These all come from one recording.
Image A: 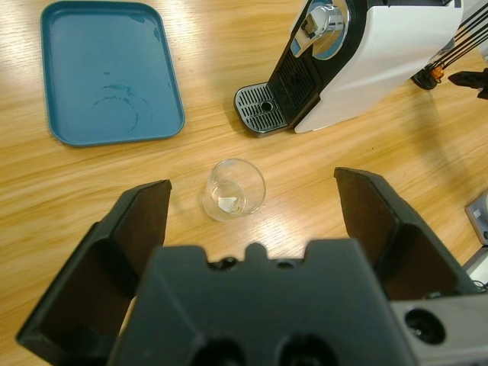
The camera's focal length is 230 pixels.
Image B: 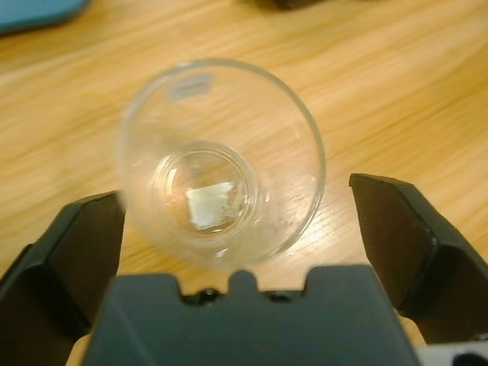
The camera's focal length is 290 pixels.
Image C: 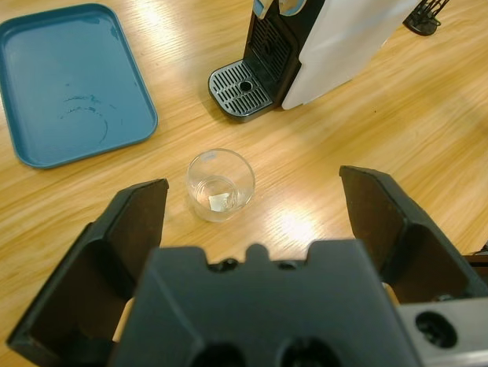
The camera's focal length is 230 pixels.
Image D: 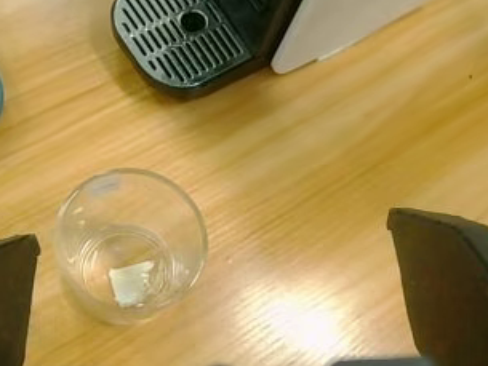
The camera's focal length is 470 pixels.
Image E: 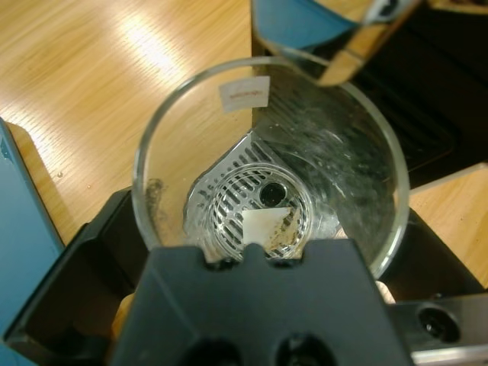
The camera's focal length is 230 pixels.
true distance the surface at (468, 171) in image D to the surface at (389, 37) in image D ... 128 mm.
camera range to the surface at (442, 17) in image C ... 562 mm.
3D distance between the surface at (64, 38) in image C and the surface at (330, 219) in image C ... 469 mm.
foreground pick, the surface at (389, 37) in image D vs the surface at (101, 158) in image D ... The surface at (101, 158) in image D.
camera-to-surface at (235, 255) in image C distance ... 304 mm.
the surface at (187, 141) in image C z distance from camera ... 338 mm.
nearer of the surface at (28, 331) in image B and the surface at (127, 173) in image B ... The surface at (28, 331) in image B.
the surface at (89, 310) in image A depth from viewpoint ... 68 mm.
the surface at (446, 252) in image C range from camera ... 62 mm.
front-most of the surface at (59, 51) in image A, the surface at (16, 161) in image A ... The surface at (16, 161) in image A.
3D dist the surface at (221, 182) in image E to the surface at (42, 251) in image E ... 135 mm.
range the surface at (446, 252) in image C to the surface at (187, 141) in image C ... 318 mm.
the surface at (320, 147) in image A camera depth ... 424 mm.
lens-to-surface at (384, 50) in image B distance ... 231 mm.
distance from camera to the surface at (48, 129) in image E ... 179 mm.
